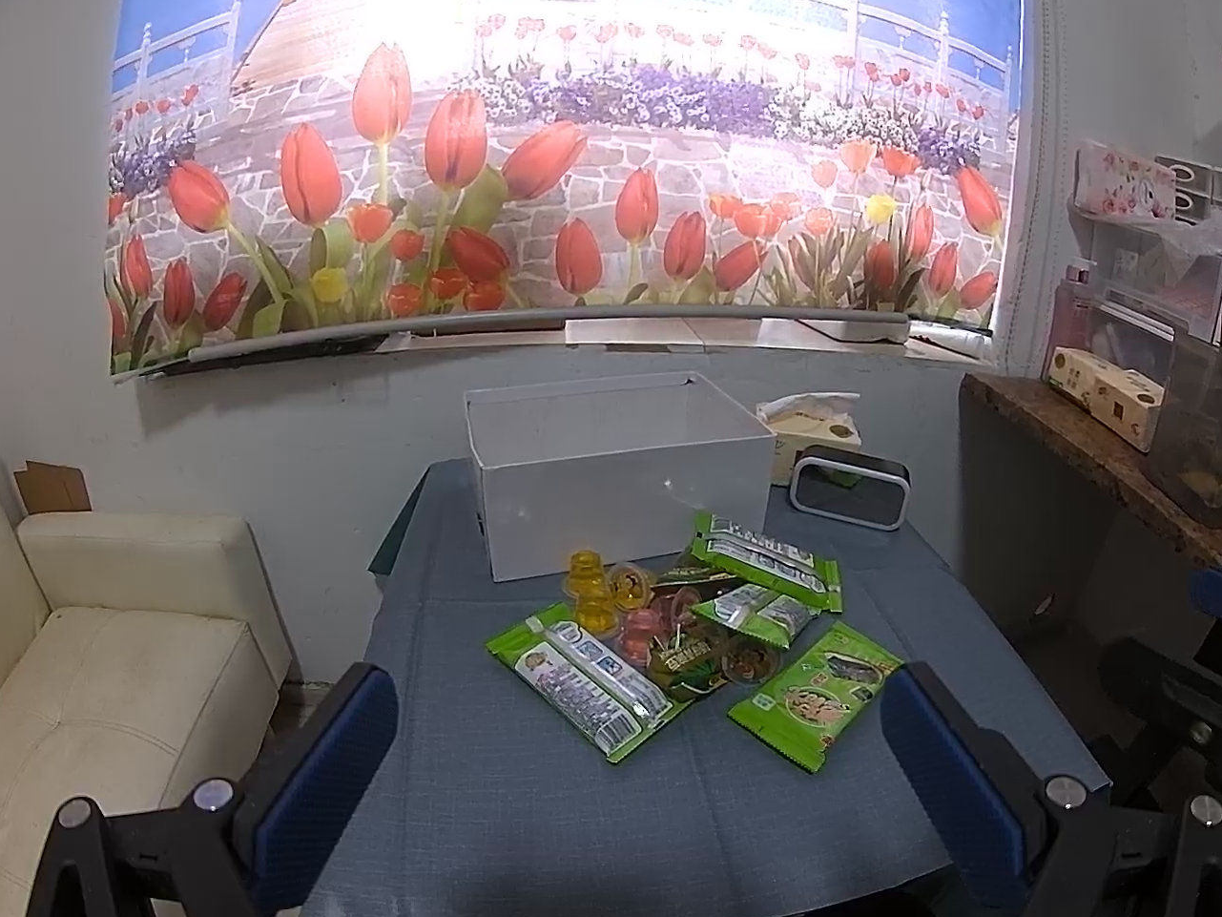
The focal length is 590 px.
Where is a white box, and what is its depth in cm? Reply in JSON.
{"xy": [609, 468], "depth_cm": 51.1}
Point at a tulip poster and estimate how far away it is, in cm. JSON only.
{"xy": [413, 80], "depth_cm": 53.6}
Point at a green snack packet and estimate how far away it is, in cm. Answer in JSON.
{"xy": [768, 562], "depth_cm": 52.3}
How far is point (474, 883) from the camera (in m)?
0.279
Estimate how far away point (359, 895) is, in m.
0.257
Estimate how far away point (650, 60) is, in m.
0.585
